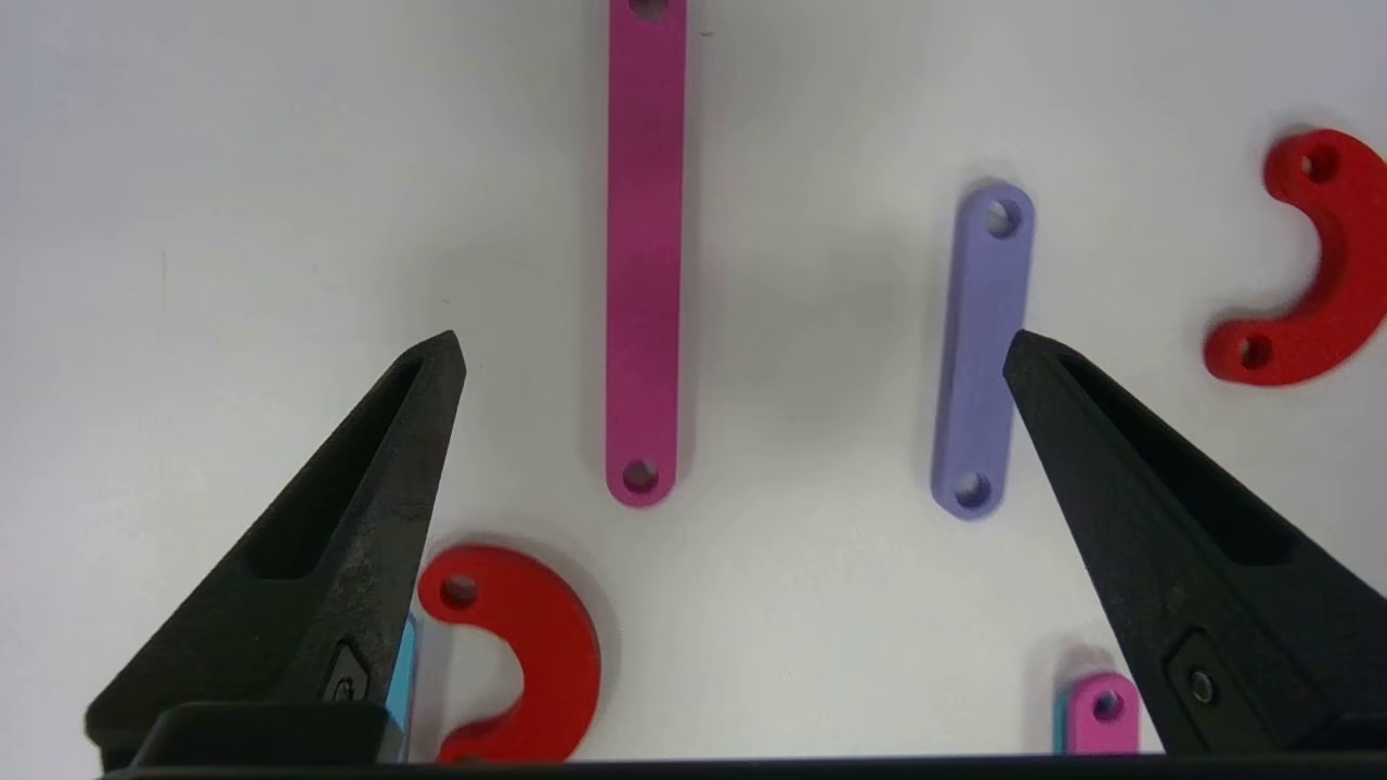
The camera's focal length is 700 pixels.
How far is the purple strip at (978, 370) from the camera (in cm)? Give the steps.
True size: about 8.9 cm
Opposite edges: (961, 519), (1000, 180)
Size in pixels = sqrt((1000 - 961)^2 + (519 - 180)^2) = 341 px
Distance from the camera = focal length * true size / size in pixels = 700 * 8.9 / 341 = 18.3 cm
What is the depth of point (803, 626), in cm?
19.6
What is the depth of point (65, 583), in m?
0.178
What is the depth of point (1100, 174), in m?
0.186
